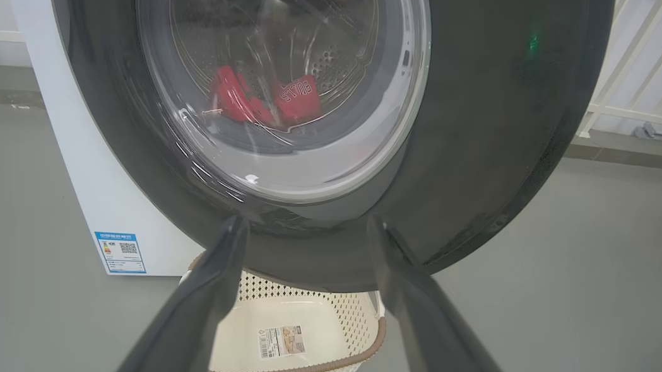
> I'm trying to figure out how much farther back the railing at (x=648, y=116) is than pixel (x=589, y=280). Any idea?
Just about 0.705 meters.
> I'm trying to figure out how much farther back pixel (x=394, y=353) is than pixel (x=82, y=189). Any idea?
Just about 0.135 meters.
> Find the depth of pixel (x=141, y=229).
0.491 meters from the camera.
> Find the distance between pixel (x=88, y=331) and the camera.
It's about 0.454 meters away.
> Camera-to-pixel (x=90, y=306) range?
Estimated at 0.485 meters.
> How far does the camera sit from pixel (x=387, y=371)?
About 0.537 meters.
